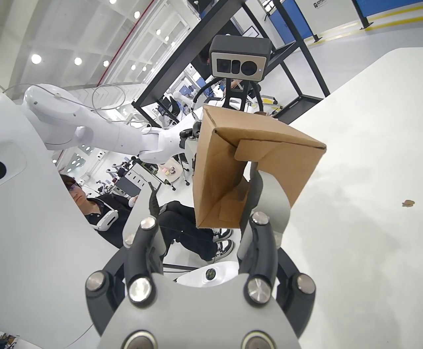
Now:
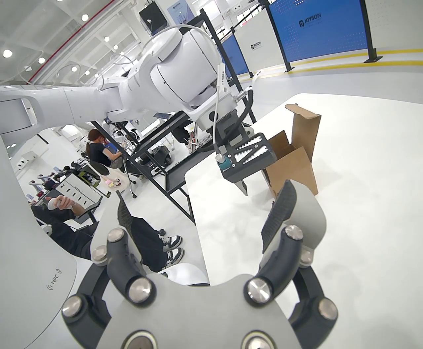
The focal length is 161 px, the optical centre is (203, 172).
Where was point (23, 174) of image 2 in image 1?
[102, 163]
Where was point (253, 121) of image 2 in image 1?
[326, 94]
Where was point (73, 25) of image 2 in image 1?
[128, 25]
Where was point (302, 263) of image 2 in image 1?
on the gripper
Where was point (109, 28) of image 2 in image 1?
[160, 20]
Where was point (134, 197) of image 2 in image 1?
[188, 184]
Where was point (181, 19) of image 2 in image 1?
out of view
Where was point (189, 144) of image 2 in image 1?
hidden
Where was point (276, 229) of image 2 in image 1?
on the gripper
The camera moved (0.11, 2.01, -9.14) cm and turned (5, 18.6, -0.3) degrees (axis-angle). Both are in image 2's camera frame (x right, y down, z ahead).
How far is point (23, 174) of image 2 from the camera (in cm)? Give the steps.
Match in image 1: (102, 163)
Lens distortion: too large to triangulate
Estimated depth ≈ 308.9 cm
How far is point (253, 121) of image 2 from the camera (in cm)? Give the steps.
Match in image 1: (326, 94)
Lens distortion: too large to triangulate
Estimated depth ≈ 97.3 cm
